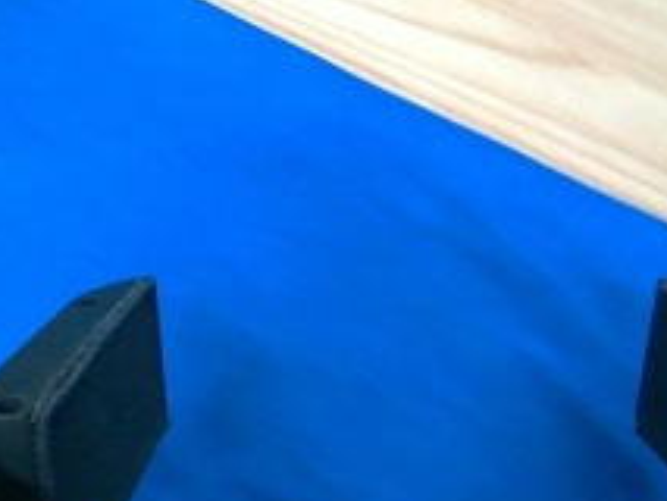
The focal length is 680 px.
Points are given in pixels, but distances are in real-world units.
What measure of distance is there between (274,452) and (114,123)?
0.259 feet

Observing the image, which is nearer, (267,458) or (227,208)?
(267,458)

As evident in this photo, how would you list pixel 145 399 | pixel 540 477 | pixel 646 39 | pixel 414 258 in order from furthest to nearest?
pixel 646 39
pixel 414 258
pixel 540 477
pixel 145 399

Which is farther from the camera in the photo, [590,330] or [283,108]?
[283,108]

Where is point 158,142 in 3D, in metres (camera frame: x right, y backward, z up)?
(-0.037, -0.144, 0.023)

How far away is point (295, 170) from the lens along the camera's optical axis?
140 mm

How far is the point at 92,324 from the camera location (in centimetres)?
7.8

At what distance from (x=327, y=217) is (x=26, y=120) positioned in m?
0.07

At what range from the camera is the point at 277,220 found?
134mm

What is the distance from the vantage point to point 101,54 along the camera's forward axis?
15.6 cm

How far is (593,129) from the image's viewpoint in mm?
146

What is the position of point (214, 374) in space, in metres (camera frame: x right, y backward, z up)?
(-0.020, -0.113, -0.021)

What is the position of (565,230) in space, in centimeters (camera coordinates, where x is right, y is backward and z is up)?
(4.5, -13.2, 0.4)

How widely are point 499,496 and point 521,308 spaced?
3.4cm

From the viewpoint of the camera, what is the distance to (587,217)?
0.13 metres

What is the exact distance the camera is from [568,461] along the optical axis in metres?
0.11

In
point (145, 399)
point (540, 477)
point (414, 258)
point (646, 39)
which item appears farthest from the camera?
point (646, 39)

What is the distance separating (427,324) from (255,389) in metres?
0.03

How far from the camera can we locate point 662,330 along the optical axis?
0.286 feet

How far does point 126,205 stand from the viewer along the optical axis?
0.445ft

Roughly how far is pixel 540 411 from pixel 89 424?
0.07 metres

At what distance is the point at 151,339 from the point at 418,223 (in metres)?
0.06

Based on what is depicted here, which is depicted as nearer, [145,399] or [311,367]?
[145,399]
